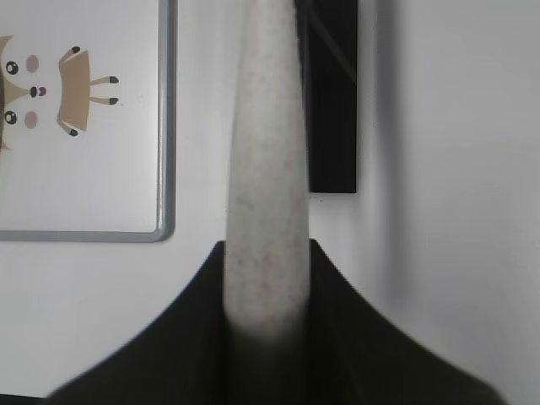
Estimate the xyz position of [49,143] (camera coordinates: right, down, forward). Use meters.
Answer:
(-0.167, -0.032, 0.314)

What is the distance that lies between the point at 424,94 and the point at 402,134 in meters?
0.03

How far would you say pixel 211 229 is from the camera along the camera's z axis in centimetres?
30.2

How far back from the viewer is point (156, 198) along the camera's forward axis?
0.30m

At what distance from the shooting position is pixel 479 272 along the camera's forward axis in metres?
0.28

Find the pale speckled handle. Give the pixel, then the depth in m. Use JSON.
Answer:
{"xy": [266, 169], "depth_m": 0.085}

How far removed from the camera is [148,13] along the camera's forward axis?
305 mm

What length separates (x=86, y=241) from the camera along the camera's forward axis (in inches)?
12.19

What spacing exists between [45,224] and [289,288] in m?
0.29

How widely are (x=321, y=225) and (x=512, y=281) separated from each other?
12.9 centimetres

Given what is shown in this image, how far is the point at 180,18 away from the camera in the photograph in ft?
1.01

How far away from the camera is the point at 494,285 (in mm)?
277

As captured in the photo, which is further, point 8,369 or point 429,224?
point 8,369

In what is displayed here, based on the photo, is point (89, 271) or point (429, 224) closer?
point (429, 224)

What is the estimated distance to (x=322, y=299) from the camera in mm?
84

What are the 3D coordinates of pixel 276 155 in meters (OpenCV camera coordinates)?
(0.001, -0.006, 0.085)

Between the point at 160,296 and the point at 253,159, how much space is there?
0.25 meters
